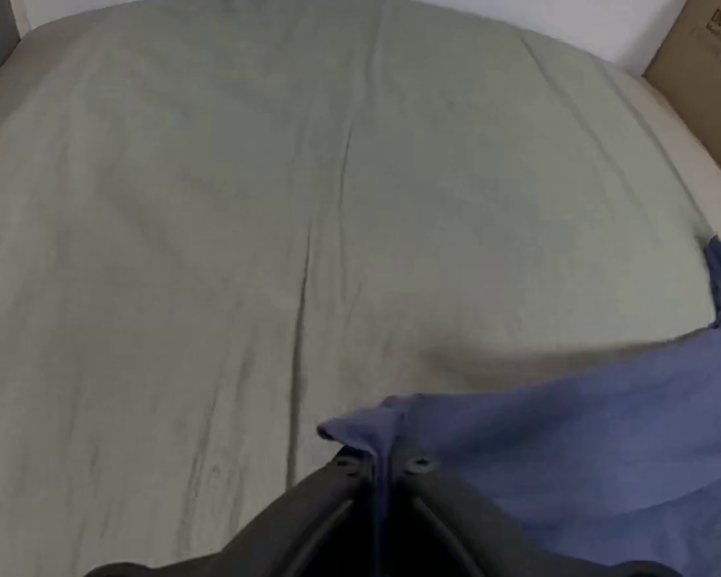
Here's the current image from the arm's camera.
Q1. Could you estimate how far the spot at pixel 360,144 is from the camera? Tell me briefly.
A1. Estimated at 301 mm.

Q2. How far does the camera sit from the spot at pixel 144,148? Tell me briefly.
A2. The depth is 266 mm.

Q3. Of the spot at pixel 304,190 and the spot at pixel 91,483, which one is farther from the camera? Tell me briefly.
A3. I think the spot at pixel 304,190.

Q4. If I'm looking through this camera, how far away is the spot at pixel 492,168? Tell me briefly.
A4. About 314 mm from the camera.

Q5. Hey, which is nearer the camera, the spot at pixel 428,218 or the spot at pixel 301,265? Tell me briefly.
A5. The spot at pixel 301,265, it seems.

